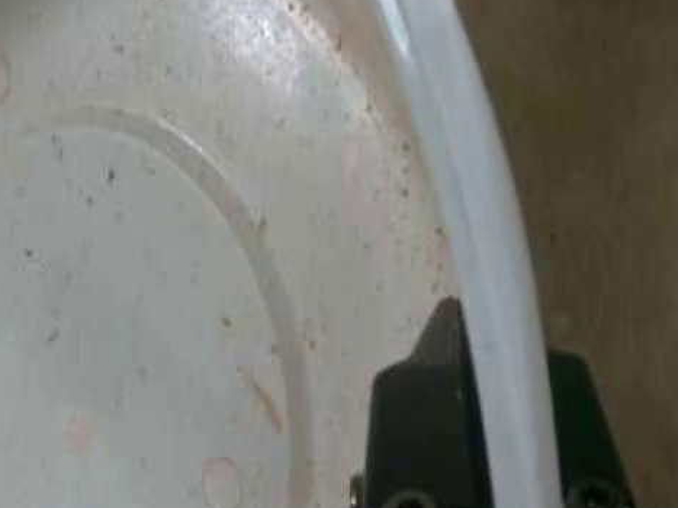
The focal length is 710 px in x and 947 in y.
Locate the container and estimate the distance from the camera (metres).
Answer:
(77, 311), 0.186 metres

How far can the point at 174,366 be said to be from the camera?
0.180 meters

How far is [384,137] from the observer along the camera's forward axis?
16.5 cm

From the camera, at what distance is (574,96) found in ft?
2.072

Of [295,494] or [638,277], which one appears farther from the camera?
[638,277]

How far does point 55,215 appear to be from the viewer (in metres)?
0.189

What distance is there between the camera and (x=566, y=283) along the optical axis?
2.093 feet

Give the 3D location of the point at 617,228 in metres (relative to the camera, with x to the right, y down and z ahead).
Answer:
(0.253, -0.017, 0.617)

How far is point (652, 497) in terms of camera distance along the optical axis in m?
0.608

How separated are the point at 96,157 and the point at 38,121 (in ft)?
0.060

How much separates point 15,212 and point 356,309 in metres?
0.093

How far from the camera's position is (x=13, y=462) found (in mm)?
189

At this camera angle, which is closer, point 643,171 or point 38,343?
point 38,343

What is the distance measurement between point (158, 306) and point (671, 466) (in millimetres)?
558

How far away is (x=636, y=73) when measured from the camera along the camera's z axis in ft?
1.992

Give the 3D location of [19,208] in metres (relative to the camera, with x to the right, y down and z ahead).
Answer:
(-0.082, -0.009, 0.192)

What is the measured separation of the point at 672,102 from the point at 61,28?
0.548m
